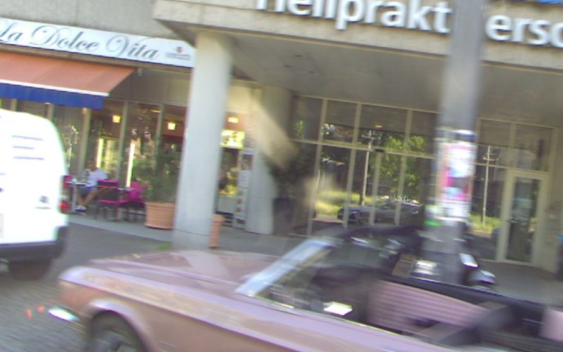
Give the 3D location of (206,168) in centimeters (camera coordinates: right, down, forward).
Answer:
(-118, -11, 1062)

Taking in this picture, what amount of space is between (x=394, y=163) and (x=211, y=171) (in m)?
14.4

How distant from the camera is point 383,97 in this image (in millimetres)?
14088

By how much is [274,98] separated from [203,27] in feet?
15.6

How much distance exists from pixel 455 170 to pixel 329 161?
56.3ft

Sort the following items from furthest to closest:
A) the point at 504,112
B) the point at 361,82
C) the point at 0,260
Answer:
the point at 504,112 → the point at 361,82 → the point at 0,260

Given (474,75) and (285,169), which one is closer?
(474,75)

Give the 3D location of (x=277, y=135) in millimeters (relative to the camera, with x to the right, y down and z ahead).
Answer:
(-42, -922, 15198)

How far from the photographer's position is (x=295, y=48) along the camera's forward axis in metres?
10.7

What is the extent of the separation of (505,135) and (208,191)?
10.7 metres

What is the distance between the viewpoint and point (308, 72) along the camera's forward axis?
12.7 meters

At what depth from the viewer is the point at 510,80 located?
10243 mm

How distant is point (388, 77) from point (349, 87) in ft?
6.23

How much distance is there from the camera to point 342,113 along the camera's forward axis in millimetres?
18361

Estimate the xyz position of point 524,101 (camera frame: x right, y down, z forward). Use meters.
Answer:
(4.88, -1.46, 11.81)

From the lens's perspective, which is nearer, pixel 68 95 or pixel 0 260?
pixel 0 260

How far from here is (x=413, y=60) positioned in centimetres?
1008

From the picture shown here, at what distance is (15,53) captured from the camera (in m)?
16.2

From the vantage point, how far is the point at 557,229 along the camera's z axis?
45.5 feet

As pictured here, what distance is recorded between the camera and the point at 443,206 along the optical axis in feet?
21.9

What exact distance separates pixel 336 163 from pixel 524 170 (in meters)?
12.1

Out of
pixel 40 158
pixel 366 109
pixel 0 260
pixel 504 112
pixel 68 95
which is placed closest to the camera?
pixel 0 260

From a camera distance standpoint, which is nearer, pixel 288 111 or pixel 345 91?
pixel 345 91
